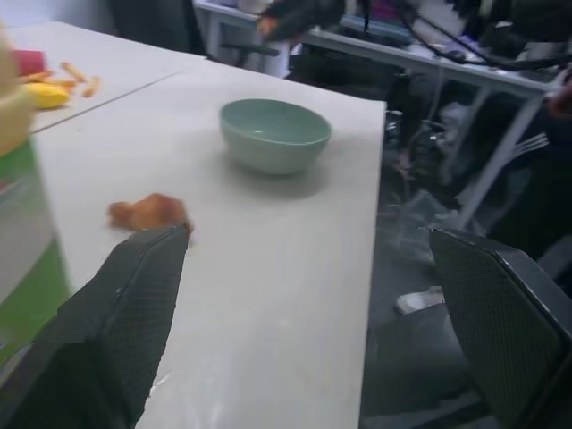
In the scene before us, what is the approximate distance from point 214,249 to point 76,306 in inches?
9.19

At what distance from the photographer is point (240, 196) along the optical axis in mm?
357

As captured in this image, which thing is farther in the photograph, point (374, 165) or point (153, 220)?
point (374, 165)

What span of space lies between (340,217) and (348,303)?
0.360 feet

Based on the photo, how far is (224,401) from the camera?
19.7 cm

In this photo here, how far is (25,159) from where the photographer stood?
0.11 m

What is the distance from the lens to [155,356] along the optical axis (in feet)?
0.25

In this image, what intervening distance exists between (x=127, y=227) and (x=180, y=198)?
63mm

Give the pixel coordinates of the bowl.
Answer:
[274,135]

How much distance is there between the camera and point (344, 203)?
381 mm

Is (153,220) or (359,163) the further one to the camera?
(359,163)

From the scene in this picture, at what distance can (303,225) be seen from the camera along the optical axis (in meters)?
0.34

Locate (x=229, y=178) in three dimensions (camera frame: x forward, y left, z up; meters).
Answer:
(0.381, 0.061, 0.040)

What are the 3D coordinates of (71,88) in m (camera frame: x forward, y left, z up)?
(0.510, 0.314, 0.187)

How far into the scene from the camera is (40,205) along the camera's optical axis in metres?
0.12

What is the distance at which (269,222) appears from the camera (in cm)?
33.2

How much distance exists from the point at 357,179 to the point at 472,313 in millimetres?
356

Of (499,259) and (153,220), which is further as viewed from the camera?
(153,220)
